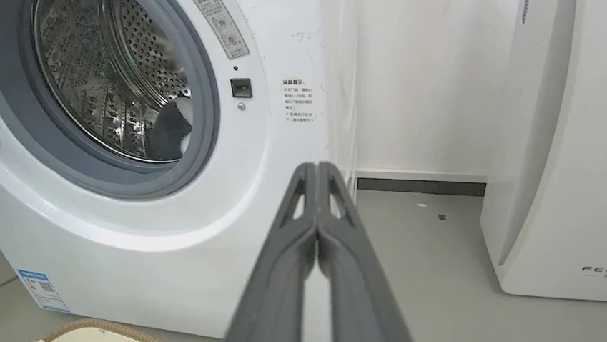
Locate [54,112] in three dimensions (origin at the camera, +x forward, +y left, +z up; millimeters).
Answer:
(553, 397, 94)

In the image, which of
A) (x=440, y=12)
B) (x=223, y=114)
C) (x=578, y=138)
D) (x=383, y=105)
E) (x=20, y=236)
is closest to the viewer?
(x=223, y=114)

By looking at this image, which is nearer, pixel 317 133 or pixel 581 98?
pixel 317 133

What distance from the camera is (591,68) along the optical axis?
0.423 meters

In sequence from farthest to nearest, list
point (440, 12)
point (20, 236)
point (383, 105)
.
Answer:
point (383, 105), point (440, 12), point (20, 236)

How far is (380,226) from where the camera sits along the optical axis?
0.900 m

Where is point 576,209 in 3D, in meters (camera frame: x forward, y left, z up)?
(0.532, -0.424, -0.061)

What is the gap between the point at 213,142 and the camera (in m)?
0.444

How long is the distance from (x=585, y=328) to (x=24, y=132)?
3.154 ft

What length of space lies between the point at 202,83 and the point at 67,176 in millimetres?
294

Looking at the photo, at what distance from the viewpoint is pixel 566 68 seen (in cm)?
46.2

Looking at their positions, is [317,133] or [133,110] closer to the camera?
[317,133]

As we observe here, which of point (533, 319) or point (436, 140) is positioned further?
point (436, 140)

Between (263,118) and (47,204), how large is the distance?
41.3 centimetres

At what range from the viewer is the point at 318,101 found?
14.17 inches

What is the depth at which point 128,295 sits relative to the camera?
2.053 ft

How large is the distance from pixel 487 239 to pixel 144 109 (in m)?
0.759

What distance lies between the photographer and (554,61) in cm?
46.4

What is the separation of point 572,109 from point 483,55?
357 millimetres

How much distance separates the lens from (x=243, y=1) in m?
0.322

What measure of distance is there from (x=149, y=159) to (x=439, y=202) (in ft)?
2.403

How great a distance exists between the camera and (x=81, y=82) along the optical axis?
0.594 metres

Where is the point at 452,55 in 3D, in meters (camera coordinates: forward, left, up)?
(0.777, -0.337, 0.263)
